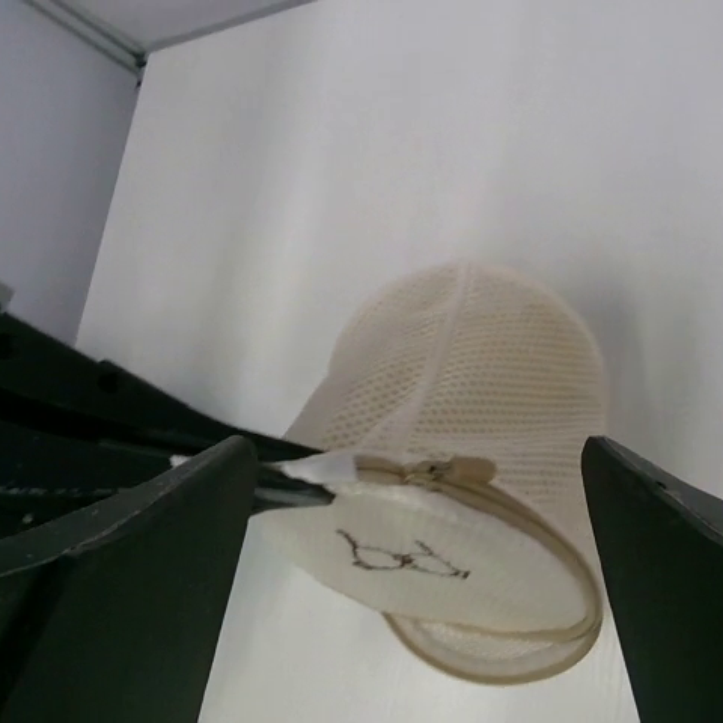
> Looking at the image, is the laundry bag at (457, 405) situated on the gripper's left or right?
right
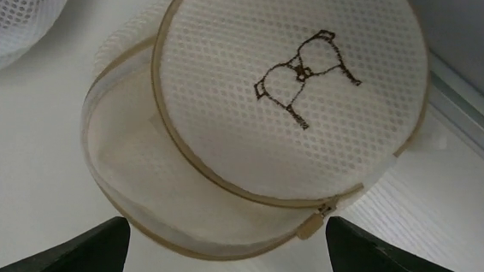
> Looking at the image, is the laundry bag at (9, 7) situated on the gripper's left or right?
left
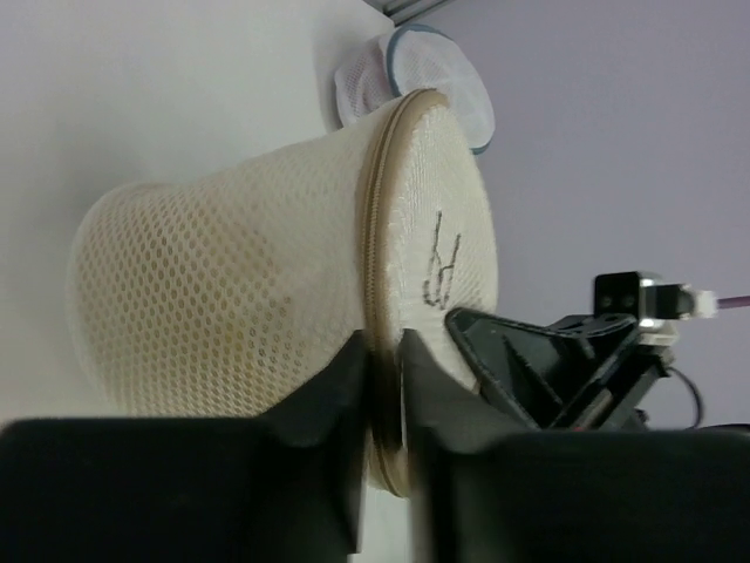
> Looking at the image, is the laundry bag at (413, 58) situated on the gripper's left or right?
right
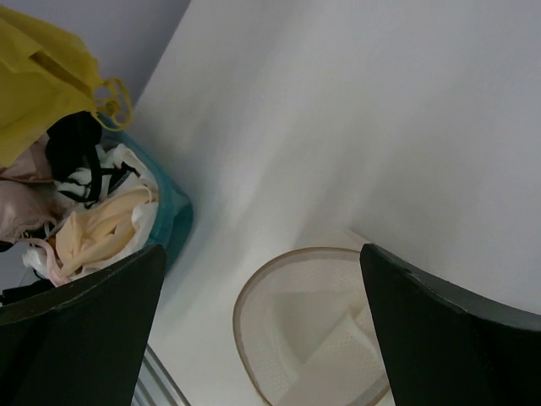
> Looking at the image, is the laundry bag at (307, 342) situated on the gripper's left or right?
right
